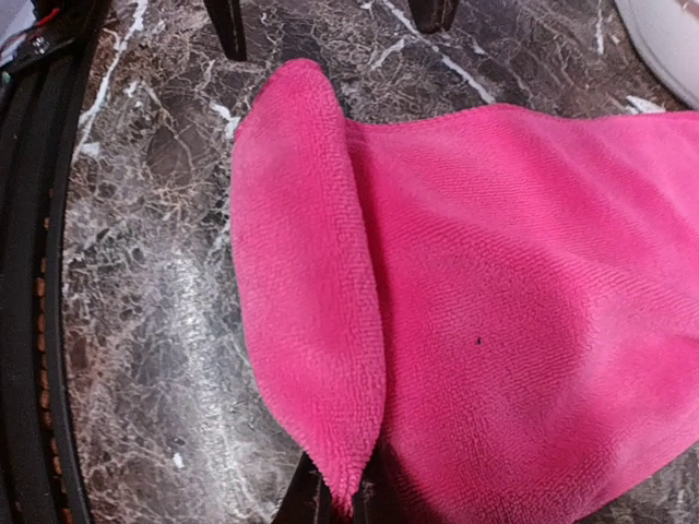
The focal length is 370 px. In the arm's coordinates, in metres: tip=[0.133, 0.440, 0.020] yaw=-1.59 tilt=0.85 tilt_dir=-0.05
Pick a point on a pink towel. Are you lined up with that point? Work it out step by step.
Pink towel: at (470, 283)
Where the gripper would land if it went straight down: (340, 452)
Gap right in the picture: about 0.037 m
Gap up in the picture: about 0.046 m
Picture right, in the arm's axes = (cos(yaw), sin(yaw)) = (cos(-1.59), sin(-1.59)) = (-0.019, -1.000)
Picture up, in the arm's axes = (-sin(yaw), cos(yaw)) = (1.000, -0.019)
Move = gap right * picture right + gap up * picture up = 0.037 * (-0.019, -1.000) + 0.046 * (1.000, -0.019) = (0.045, -0.038) m
New position = tip + move = (0.133, 0.440) + (0.045, -0.038) = (0.178, 0.402) m
Distance to move = sqrt(0.045^2 + (-0.038)^2) = 0.059 m
Lined up (within 0.02 m)? 0.059 >= 0.02, so no
